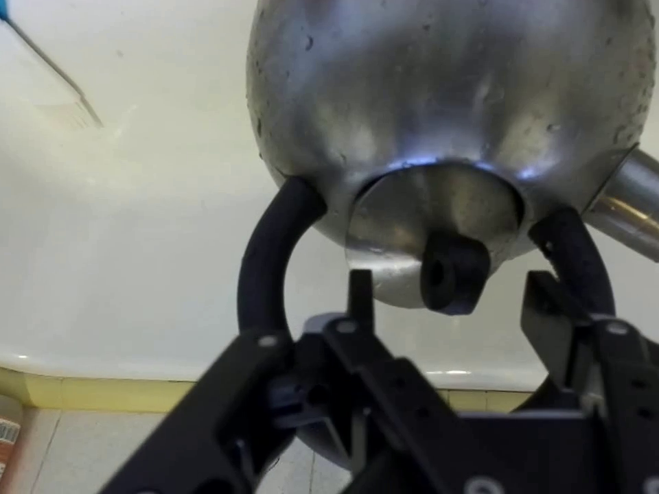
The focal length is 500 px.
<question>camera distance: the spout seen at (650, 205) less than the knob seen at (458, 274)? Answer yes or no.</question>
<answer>No.</answer>
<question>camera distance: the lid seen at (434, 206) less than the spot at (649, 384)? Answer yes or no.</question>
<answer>No.</answer>
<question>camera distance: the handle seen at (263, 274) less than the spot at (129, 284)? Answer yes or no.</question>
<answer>Yes.</answer>
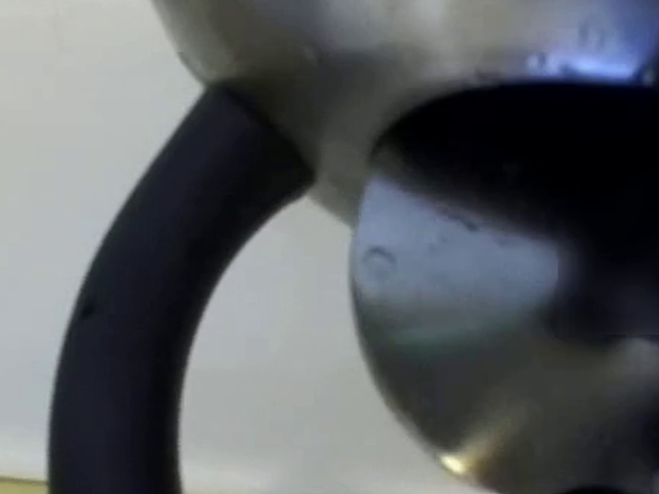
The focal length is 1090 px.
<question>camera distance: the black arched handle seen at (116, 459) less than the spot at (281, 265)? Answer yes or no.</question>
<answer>Yes.</answer>
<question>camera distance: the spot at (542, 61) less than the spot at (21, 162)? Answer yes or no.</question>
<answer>Yes.</answer>
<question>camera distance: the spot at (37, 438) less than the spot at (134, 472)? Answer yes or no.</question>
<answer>No.</answer>
